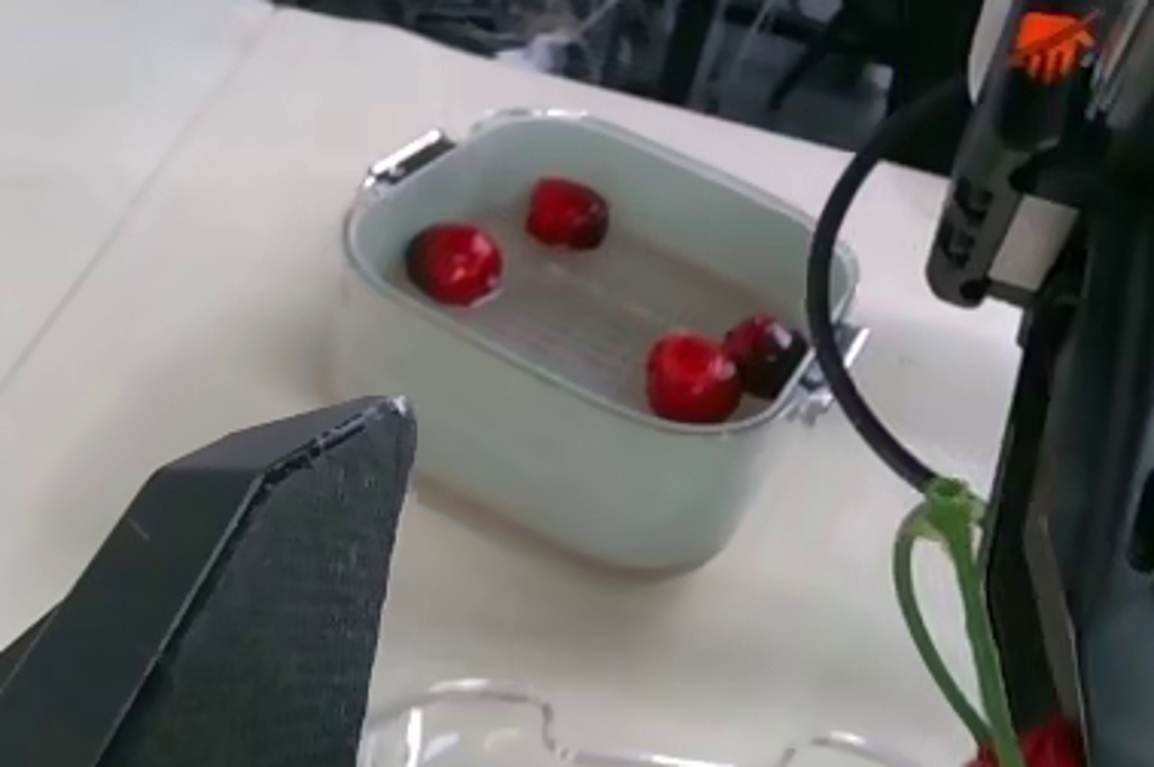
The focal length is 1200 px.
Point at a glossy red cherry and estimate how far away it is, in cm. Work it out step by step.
Pixel: (564, 211)
Edges: (528, 213), (607, 213)
Size in pixels = 607 − 528 = 79 px
Actual size ≈ 3.0 cm
Distance from the camera = focal length × actual size / size in pixels = 1200 × 3.0 / 79 = 45.6 cm
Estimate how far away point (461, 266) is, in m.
0.397
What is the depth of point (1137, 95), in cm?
12.9
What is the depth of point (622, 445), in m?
0.332
